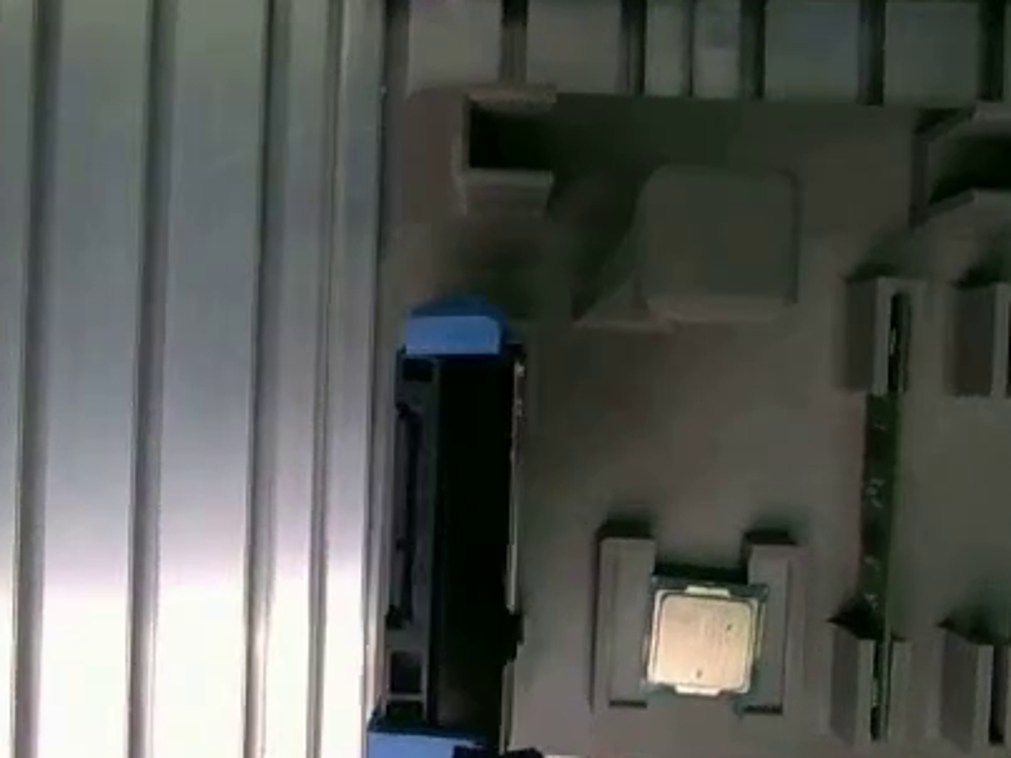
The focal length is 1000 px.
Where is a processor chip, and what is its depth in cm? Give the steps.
Position in the image: (706, 628)
Edges: (650, 634), (757, 649)
Span in pixels = √((757 - 650)² + (649 - 634)²) = 108 px
Real span ≈ 3.4 cm
Depth = focal length · real span / span in pixels = 1000 · 3.4 / 108 = 31.5 cm
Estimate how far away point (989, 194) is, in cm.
28.4
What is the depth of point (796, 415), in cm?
32.3
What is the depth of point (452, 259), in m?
0.33
